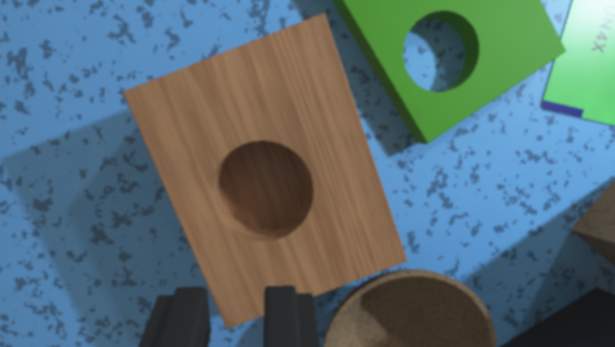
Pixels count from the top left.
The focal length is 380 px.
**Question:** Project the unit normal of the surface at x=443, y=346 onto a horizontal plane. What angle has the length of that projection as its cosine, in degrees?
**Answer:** 42 degrees

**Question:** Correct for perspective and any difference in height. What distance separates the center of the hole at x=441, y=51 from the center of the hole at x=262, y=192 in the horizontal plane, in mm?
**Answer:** 110 mm

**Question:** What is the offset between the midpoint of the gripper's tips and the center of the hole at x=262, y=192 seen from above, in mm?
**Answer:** 26 mm

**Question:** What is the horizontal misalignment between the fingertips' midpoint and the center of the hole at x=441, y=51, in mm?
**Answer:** 131 mm

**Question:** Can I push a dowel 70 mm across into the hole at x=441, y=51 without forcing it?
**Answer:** no

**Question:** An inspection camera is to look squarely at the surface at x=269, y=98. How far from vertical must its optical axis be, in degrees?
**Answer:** 0 degrees

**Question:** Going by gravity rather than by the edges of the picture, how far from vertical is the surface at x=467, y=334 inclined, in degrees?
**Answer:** 31 degrees

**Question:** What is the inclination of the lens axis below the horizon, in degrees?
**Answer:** 82 degrees

